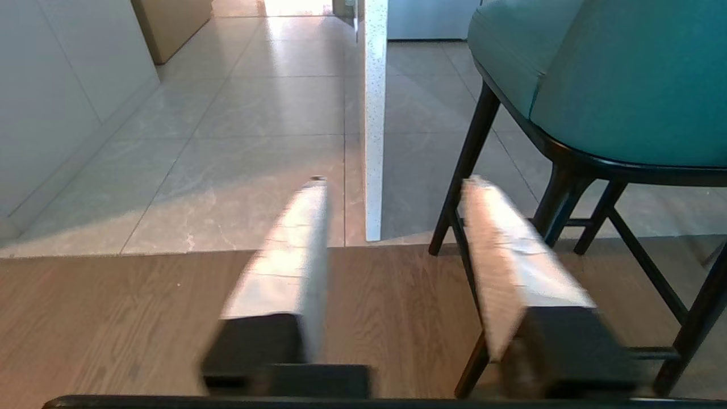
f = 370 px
Of the point at (x=612, y=94) and the point at (x=335, y=58), the one with the larger depth is the point at (x=335, y=58).
Looking at the point at (x=439, y=23) and the point at (x=349, y=121), what sits nearer the lens is the point at (x=349, y=121).
Along the camera's viewing axis, the point at (x=12, y=34) is 1.02m out.
The point at (x=245, y=116) lies at roughly 1.59m from the camera.
The depth of the point at (x=195, y=34) is 2.41m.
The distance of the point at (x=245, y=116) from the point at (x=335, y=58) is about 0.72m.
